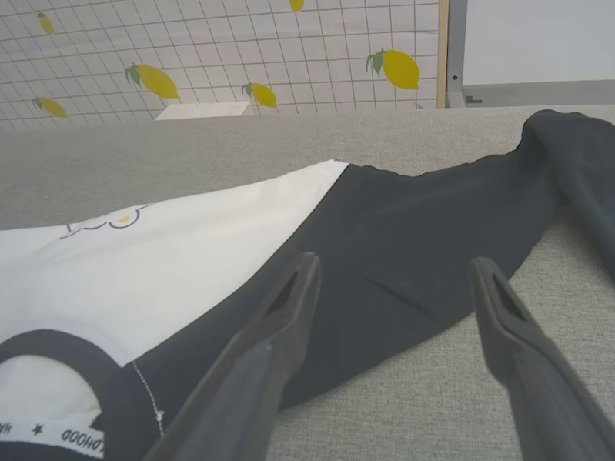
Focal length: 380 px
How much distance separates the camera from the point at (543, 162), in meters? Reply in plain English. Roughly 0.247 m.
What's the camera depth reading for the point at (94, 68), in meters? Reply in plain English. The point at (94, 68) sits about 0.952 m away.
Can you estimate how far the point at (103, 2) is from the point at (436, 45), in meters? Reply in plain English. It's about 0.676 m.
I want the one farther from the camera, the point at (244, 175) or the point at (438, 384). Reply in plain English. The point at (244, 175), by depth.
Can you estimate how far the point at (543, 162) is from the point at (122, 51), in meters? Reply in plain English. Roughly 0.933 m.
